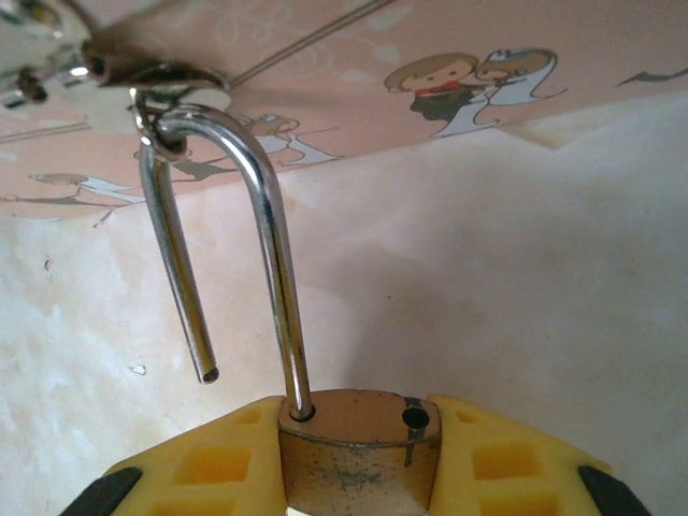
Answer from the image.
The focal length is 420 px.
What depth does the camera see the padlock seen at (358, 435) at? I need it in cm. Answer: 8
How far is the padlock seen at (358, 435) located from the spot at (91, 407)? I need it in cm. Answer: 11
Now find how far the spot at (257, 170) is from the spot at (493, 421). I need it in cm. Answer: 6
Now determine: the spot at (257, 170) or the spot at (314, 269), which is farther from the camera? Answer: spot at (314, 269)
